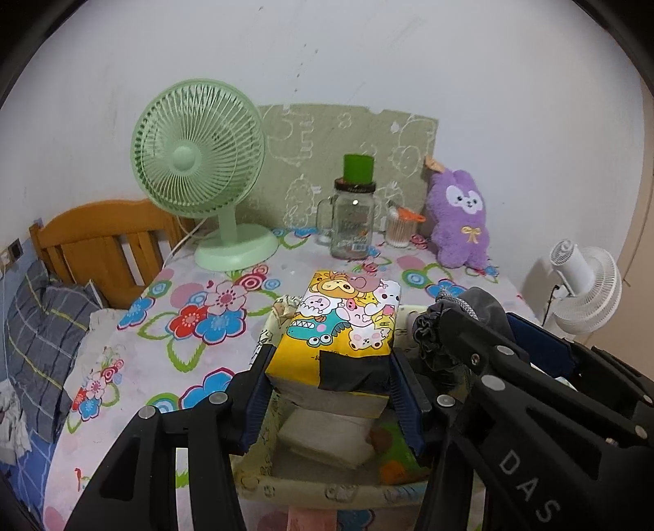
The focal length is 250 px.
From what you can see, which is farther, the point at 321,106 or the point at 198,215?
the point at 321,106

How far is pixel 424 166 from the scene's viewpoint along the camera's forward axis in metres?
0.484

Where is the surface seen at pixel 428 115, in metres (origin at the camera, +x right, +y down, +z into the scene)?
(0.209, -0.360, 0.414)

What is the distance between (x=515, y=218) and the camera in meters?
0.539

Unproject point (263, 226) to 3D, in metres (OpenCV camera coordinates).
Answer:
(-0.156, -0.140, 0.573)

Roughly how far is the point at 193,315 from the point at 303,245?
263 mm

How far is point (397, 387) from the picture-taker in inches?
3.59

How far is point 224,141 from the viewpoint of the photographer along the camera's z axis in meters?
0.264

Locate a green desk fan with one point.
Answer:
[204, 163]

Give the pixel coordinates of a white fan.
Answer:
(585, 282)

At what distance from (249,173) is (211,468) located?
35.2cm

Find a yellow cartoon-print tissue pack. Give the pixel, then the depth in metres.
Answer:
[339, 331], 0.110 metres

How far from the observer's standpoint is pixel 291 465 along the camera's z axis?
172 millimetres

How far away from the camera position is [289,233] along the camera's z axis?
54.7cm

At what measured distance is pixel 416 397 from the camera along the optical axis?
7.4 centimetres

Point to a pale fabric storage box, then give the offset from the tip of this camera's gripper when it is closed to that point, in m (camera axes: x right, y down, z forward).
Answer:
(262,482), offset (-0.033, 0.064, -0.037)

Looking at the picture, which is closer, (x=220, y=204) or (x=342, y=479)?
(x=342, y=479)

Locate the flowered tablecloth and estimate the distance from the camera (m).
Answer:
(196, 319), 0.320 m

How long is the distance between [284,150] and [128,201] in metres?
0.443

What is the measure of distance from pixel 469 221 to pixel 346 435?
437mm

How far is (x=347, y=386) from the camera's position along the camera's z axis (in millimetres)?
90

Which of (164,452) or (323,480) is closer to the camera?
(164,452)

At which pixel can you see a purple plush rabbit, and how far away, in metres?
(462, 221), 0.428 metres
